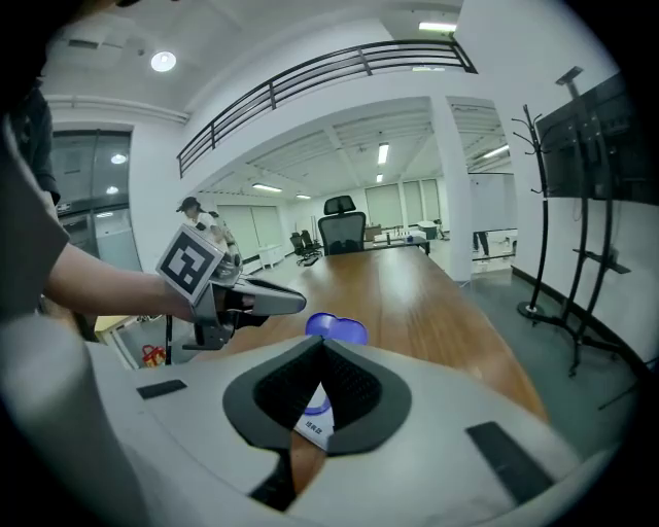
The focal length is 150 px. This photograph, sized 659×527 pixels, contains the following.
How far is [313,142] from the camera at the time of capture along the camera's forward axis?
8.405 feet

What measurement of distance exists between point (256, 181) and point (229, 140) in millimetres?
2016

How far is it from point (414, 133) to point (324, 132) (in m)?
1.861

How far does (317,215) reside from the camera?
5.573 metres

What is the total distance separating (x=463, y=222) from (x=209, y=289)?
223.2 centimetres

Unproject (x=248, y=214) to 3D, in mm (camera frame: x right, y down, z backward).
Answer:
(-2938, -1813, -5502)

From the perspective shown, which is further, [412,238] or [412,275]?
[412,238]

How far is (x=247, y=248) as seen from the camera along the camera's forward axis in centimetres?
554.8

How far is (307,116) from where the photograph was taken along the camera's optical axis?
159.4 cm

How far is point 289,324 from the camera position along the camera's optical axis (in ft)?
1.218

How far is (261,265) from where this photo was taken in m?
6.030

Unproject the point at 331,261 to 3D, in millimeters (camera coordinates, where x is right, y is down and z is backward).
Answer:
(31, 0, -887)

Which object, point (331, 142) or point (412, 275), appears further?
point (331, 142)

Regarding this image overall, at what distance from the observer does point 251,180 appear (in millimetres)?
3790

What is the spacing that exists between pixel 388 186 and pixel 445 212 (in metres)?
2.391

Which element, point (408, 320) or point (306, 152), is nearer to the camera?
point (408, 320)

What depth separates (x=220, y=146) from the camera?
2.080 meters

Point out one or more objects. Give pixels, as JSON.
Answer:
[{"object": "lid", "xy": [336, 328]}]
